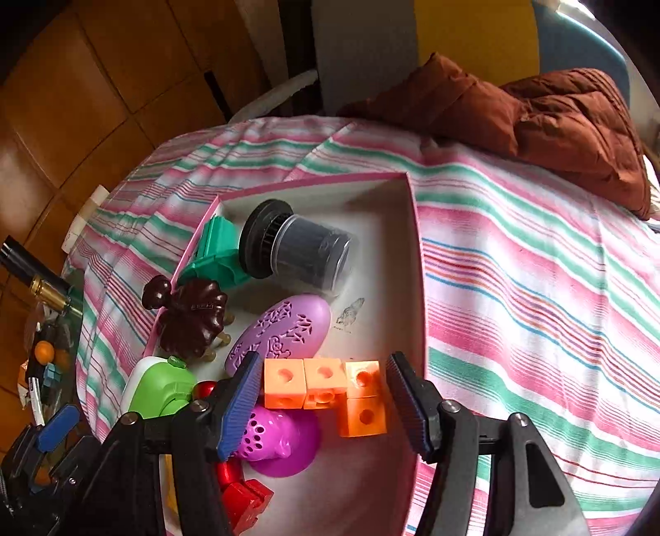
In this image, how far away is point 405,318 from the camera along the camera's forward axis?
0.496ft

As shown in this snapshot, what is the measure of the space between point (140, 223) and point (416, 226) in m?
0.42

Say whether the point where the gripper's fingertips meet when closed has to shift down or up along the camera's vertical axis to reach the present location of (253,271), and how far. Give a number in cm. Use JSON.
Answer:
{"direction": "up", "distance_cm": 4.7}

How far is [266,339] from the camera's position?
13.7cm

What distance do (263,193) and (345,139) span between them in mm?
144

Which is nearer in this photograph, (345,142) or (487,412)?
(487,412)

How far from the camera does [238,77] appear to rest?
85.2 centimetres

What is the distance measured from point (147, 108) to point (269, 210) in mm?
994

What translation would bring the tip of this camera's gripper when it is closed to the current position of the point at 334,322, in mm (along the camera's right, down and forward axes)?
(5, -14, 34)

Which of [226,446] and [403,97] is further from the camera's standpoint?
[403,97]

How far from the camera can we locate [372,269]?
176 millimetres

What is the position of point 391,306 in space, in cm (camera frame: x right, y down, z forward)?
(4.3, 1.2, 15.9)

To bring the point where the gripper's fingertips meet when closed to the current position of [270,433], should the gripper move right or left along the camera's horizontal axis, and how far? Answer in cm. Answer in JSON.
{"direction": "left", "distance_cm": 2.6}

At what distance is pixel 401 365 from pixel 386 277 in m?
0.08

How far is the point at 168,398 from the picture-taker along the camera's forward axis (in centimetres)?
12.1

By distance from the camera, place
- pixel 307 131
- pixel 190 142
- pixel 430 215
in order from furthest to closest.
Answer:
pixel 190 142, pixel 307 131, pixel 430 215

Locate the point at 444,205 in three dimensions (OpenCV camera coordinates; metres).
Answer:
(0.104, -0.071, 0.193)

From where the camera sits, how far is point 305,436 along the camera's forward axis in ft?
0.42

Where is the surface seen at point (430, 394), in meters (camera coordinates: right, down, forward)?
(0.039, 0.040, 0.083)

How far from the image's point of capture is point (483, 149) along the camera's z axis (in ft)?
0.73

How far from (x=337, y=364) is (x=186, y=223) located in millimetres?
272

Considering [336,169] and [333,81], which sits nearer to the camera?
[336,169]

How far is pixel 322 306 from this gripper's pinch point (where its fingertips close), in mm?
30

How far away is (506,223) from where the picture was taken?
171mm

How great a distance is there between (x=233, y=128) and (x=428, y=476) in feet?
1.88

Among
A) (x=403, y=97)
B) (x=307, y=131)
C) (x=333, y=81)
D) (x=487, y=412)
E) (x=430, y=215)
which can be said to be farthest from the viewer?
(x=333, y=81)

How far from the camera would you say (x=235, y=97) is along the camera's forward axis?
2.934 feet
